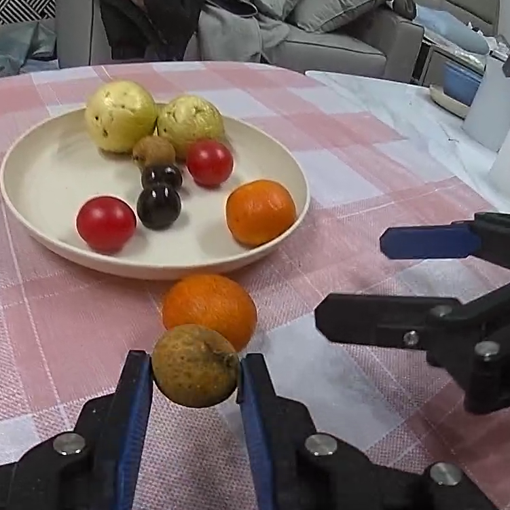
Should the operator aim the camera further right or left to frame the cream plate at (53, 168) in the middle?
[1] left
[2] right

[1] left

Which half of the frame is the better place to drop a tool that must not touch the part of the cream plate at (53, 168), right or left?
[1] right
[2] left

[1] right

